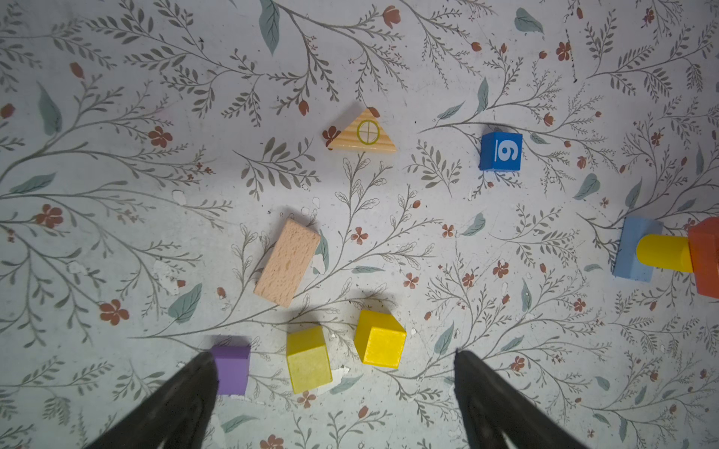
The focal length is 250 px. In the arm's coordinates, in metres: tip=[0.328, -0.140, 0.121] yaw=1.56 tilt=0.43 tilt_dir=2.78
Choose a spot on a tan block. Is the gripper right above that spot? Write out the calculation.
Tan block: at (287, 262)
Going straight down, the gripper lands at: (314, 276)
Gap right in the image ≈ -0.021 m
Gap up in the image ≈ 0.016 m
Image right, in the arm's axes = (cos(yaw), sin(yaw)) = (cos(1.56), sin(1.56)) = (0.011, 1.000)
Image up, in the arm's axes = (-sin(yaw), cos(yaw)) = (-1.000, 0.011)
Move = gap right × image right + gap up × image up = -0.021 × (0.011, 1.000) + 0.016 × (-1.000, 0.011) = (-0.016, -0.021) m
Goal = tip + move = (0.328, -0.140) + (-0.016, -0.021) = (0.312, -0.161) m
Length of the move = √((-0.016)² + (-0.021)²) = 0.026 m
Lined up (within 0.02 m)? 0.026 ≥ 0.02, so no
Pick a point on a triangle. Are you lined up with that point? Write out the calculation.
Triangle: at (364, 133)
Going straight down, the gripper lands at: (314, 276)
Gap right in the image ≈ 0.039 m
Gap up in the image ≈ 0.108 m
Image right, in the arm's axes = (cos(yaw), sin(yaw)) = (cos(1.56), sin(1.56)) = (0.011, 1.000)
Image up, in the arm's axes = (-sin(yaw), cos(yaw)) = (-1.000, 0.011)
Move = gap right × image right + gap up × image up = 0.039 × (0.011, 1.000) + 0.108 × (-1.000, 0.011) = (-0.108, 0.040) m
Goal = tip + move = (0.328, -0.140) + (-0.108, 0.040) = (0.220, -0.100) m
Length of the move = √((-0.108)² + 0.040²) = 0.115 m
Lined up (within 0.02 m)? 0.115 ≥ 0.02, so no
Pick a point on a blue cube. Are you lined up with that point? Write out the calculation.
Blue cube: at (500, 152)
Going straight down, the gripper lands at: (314, 276)
Gap right in the image ≈ 0.162 m
Gap up in the image ≈ 0.099 m
Image right, in the arm's axes = (cos(yaw), sin(yaw)) = (cos(1.56), sin(1.56)) = (0.011, 1.000)
Image up, in the arm's axes = (-sin(yaw), cos(yaw)) = (-1.000, 0.011)
Move = gap right × image right + gap up × image up = 0.162 × (0.011, 1.000) + 0.099 × (-1.000, 0.011) = (-0.097, 0.163) m
Goal = tip + move = (0.328, -0.140) + (-0.097, 0.163) = (0.231, 0.023) m
Length of the move = √((-0.097)² + 0.163²) = 0.190 m
Lined up (within 0.02 m)? 0.190 ≥ 0.02, so no
